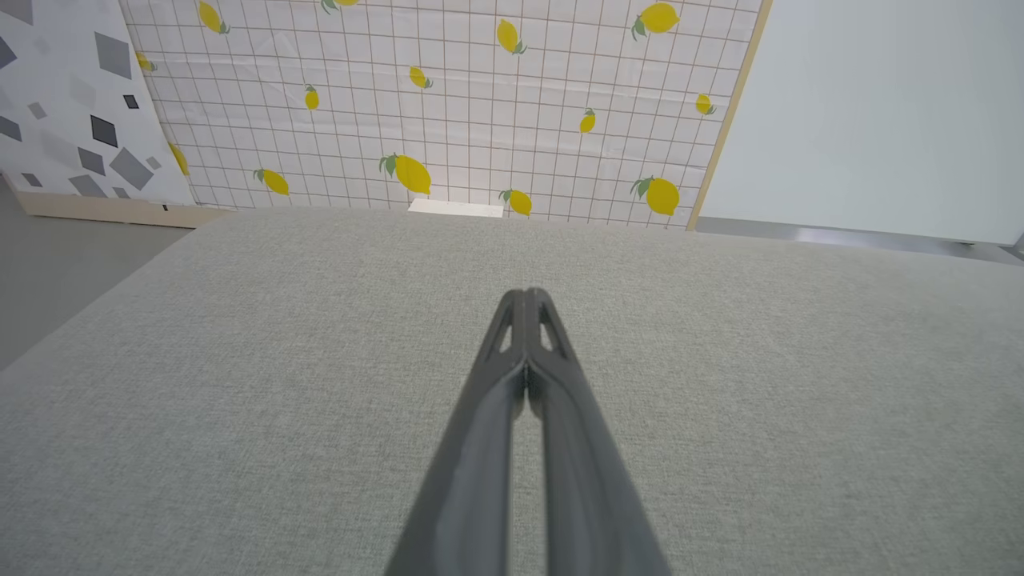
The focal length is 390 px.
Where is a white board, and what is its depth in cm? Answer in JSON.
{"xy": [876, 141], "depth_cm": 100.6}
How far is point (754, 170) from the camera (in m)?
1.065
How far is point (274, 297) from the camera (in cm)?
29.2
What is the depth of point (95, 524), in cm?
16.0
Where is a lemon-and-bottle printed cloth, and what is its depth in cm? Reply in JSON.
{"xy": [538, 106], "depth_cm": 81.8}
